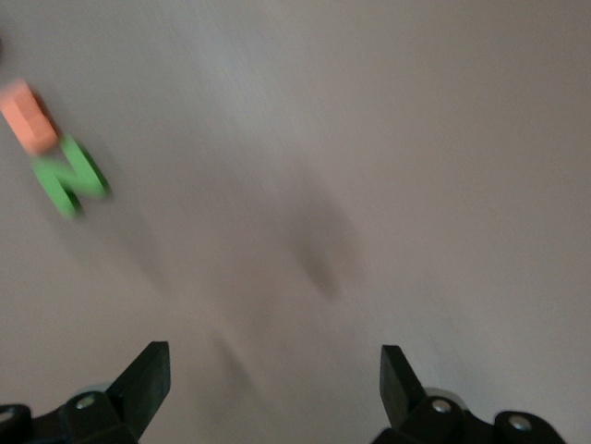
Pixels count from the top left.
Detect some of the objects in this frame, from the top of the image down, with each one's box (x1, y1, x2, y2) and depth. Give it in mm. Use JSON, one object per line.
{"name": "orange block", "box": [0, 80, 58, 155], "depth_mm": 194}
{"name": "green letter N", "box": [32, 136, 108, 217], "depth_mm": 199}

